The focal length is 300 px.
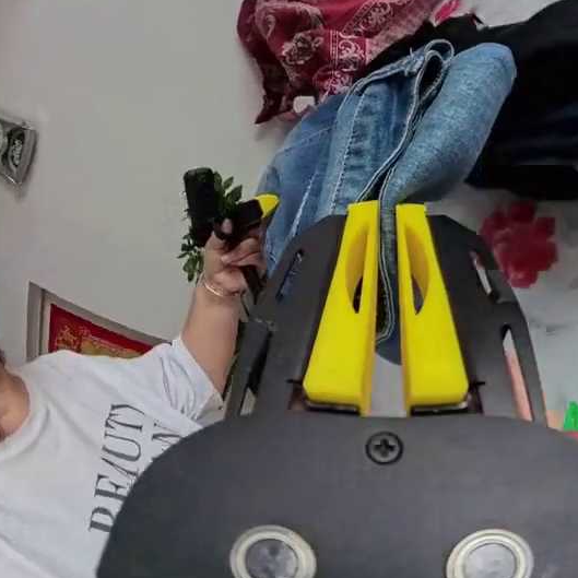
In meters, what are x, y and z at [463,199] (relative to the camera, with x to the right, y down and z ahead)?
(0.294, -0.144, 0.443)

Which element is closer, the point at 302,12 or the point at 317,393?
the point at 317,393

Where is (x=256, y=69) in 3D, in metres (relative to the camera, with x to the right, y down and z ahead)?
(-0.206, -0.972, 1.175)

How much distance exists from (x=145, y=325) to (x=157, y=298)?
0.568 ft

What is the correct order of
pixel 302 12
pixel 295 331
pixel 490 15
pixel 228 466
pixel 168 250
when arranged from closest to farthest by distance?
pixel 228 466 < pixel 295 331 < pixel 490 15 < pixel 302 12 < pixel 168 250

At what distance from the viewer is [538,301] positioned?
0.957 ft

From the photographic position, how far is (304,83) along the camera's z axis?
981 mm

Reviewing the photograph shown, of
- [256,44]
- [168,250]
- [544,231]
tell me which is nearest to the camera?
[544,231]

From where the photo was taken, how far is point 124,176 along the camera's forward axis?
1.27m

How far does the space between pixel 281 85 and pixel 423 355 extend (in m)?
1.41

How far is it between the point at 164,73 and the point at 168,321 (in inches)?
46.81

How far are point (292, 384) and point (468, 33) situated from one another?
0.58 metres

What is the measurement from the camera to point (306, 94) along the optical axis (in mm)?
1002

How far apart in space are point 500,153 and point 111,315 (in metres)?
1.75

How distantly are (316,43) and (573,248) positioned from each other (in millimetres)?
996

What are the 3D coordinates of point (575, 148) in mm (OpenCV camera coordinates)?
(237, -107, 159)

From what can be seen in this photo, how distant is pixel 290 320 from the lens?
0.08m

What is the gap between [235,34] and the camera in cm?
108.3

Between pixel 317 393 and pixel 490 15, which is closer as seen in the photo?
pixel 317 393

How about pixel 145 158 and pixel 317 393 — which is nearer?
pixel 317 393

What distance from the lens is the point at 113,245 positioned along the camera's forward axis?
1388mm

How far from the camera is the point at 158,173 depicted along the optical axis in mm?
1301

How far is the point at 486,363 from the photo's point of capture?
0.06m
